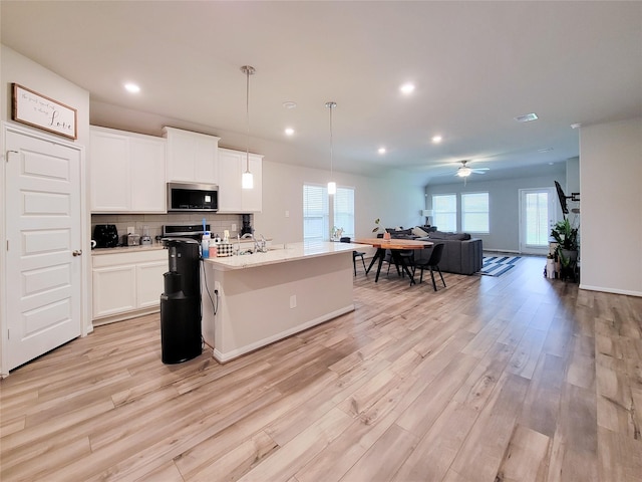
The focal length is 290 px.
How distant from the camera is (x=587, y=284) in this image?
4.77 m

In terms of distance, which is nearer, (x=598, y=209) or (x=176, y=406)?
(x=176, y=406)

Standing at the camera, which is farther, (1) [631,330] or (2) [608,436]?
(1) [631,330]

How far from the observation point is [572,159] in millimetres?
7008

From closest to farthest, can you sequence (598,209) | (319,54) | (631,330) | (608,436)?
(608,436)
(319,54)
(631,330)
(598,209)

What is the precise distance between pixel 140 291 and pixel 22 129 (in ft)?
6.46

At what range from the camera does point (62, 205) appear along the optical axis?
2822 millimetres

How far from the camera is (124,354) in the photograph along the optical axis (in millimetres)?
2674

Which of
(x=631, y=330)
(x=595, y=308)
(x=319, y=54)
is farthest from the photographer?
(x=595, y=308)

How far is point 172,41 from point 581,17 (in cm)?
306

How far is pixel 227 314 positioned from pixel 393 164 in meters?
6.38

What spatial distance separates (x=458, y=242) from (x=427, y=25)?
4734 millimetres

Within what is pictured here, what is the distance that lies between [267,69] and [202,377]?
9.15 feet

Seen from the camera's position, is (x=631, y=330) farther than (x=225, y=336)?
Yes

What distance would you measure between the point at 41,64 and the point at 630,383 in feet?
18.2

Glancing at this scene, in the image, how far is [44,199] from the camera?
8.70ft

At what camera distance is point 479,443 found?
1615 millimetres

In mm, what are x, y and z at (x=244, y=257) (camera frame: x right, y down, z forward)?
(-711, 153, 2674)

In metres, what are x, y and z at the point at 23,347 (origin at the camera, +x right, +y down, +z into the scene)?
(-2.55, 0.92, 2.48)

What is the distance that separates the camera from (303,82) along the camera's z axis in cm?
303

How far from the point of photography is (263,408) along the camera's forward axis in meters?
1.93

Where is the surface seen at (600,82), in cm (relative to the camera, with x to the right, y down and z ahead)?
(299, -169, 309)

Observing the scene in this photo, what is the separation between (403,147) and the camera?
580cm
